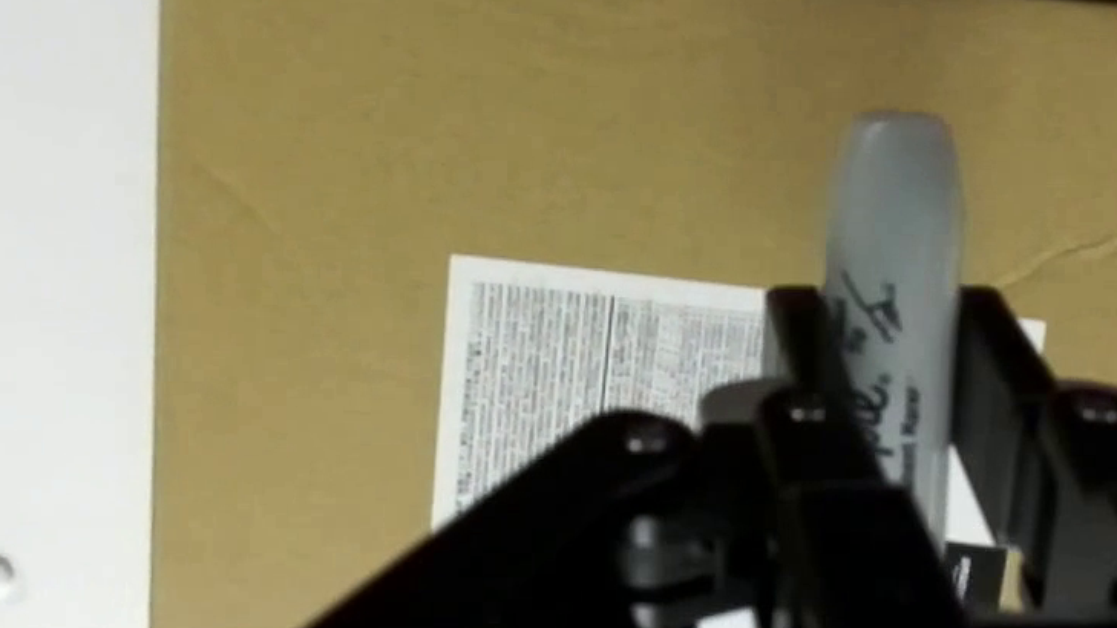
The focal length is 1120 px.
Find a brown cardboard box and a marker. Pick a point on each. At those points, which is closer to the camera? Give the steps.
Brown cardboard box: pixel (491, 72), depth: about 25.0 cm
Marker: pixel (900, 198), depth: about 15.8 cm
Depths: 15.8 < 25.0
Answer: marker
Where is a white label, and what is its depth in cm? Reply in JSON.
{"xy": [579, 343], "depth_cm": 26.0}
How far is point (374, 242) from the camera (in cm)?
25.7
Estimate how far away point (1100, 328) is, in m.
0.257
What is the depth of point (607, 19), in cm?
24.8
